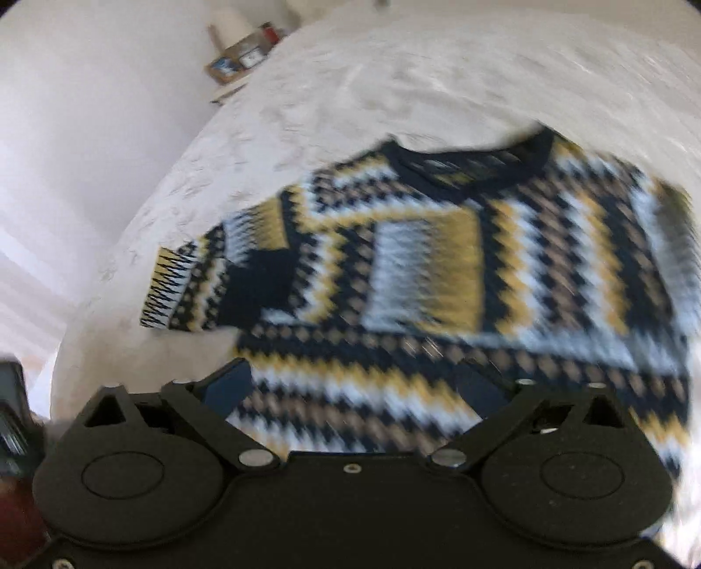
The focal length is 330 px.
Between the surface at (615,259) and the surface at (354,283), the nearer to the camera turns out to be the surface at (615,259).
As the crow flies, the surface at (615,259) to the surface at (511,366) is 0.116 metres.
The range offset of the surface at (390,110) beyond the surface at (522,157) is 0.146 metres.
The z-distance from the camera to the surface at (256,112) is 0.642 metres.
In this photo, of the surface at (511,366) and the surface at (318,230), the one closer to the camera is the surface at (511,366).
